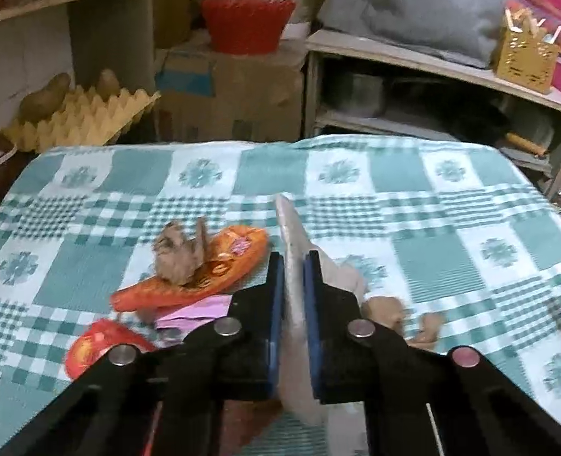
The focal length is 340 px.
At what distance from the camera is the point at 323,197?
36.1 centimetres

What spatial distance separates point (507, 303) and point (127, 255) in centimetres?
34.4

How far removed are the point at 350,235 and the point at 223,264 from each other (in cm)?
12.1

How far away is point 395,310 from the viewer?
8.52 inches

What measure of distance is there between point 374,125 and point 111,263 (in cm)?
74.1

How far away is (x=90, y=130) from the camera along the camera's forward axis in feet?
1.82

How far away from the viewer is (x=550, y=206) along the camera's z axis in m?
0.35

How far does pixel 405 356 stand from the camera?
69 millimetres

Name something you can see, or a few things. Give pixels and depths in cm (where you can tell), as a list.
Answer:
- crumpled brown wad (181, 255): 24.4 cm
- worktop (458, 225): 33.1 cm
- orange wrapper (206, 275): 26.9 cm
- pink wrapper (198, 310): 21.9 cm
- red-orange wrapper (102, 346)

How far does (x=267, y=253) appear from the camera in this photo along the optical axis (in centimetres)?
29.6

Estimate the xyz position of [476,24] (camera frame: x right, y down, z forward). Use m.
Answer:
(0.475, -0.472, 0.603)

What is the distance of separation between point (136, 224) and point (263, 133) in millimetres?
454

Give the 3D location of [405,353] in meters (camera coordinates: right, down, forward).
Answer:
(0.028, 0.029, 0.070)

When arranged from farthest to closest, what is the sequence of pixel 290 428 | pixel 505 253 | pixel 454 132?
pixel 454 132 > pixel 505 253 > pixel 290 428

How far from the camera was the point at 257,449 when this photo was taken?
174 millimetres

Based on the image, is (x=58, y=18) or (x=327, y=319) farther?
(x=58, y=18)

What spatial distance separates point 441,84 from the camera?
905mm

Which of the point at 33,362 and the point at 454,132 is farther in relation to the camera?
the point at 454,132
